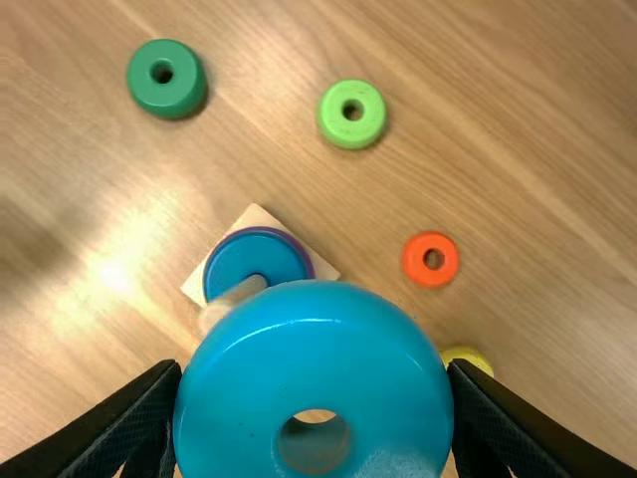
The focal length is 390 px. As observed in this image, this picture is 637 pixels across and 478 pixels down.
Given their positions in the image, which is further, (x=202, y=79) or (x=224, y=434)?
(x=202, y=79)

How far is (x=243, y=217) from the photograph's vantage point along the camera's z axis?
283mm

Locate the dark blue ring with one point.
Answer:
[253, 266]

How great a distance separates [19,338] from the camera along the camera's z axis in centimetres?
29.0

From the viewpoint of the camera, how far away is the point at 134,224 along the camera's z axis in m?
0.30

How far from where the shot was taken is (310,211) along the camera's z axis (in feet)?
1.00

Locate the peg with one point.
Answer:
[234,300]

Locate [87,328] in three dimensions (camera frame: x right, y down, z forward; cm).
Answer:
(-17.2, 6.7, 29.3)

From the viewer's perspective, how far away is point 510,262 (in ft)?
1.02

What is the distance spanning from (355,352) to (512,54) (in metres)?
0.34

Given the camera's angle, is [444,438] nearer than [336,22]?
Yes

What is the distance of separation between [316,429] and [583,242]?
0.32 meters

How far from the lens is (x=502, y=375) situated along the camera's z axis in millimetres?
309

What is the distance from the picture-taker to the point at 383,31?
31.3 centimetres

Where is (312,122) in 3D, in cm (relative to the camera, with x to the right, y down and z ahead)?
(0.0, -9.4, 30.8)

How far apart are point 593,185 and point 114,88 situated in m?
0.40

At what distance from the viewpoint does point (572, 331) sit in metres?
0.31

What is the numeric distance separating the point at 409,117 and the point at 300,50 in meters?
0.10

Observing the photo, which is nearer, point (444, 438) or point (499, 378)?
point (444, 438)

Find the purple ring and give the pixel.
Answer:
[306, 256]

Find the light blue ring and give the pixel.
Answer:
(318, 348)
